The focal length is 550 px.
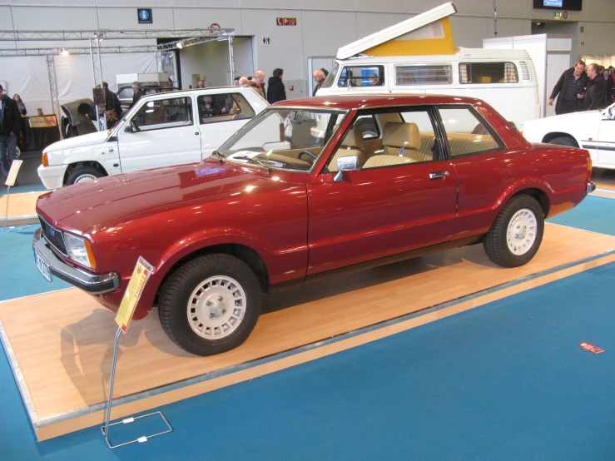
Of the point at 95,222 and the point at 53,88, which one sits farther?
the point at 53,88

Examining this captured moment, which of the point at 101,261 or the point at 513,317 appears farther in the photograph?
the point at 513,317

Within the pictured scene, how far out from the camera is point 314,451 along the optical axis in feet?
9.31

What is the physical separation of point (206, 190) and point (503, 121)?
2.88m

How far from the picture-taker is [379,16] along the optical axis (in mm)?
20969

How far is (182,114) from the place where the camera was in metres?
8.39

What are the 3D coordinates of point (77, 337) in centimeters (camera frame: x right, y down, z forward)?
(-167, 78, 396)

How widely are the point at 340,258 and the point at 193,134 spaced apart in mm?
5122

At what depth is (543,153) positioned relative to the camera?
498 centimetres

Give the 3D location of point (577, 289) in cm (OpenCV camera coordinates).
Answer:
(239, 52, 482)

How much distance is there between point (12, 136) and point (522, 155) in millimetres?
9960

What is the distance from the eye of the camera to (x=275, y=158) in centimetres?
420

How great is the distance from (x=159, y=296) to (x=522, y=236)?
3338 mm

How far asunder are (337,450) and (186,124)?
21.4ft

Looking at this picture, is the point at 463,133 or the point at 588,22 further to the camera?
the point at 588,22

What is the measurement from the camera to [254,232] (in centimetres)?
358

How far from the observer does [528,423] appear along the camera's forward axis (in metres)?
3.01

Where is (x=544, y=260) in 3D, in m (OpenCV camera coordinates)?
(2.28, 0.28, 5.24)

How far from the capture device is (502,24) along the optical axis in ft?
77.4

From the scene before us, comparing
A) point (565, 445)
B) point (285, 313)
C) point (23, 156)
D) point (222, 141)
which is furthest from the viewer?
point (23, 156)

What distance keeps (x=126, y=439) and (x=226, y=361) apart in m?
0.79

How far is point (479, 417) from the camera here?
308cm

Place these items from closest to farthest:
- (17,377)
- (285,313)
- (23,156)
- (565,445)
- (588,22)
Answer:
(565,445) → (17,377) → (285,313) → (23,156) → (588,22)
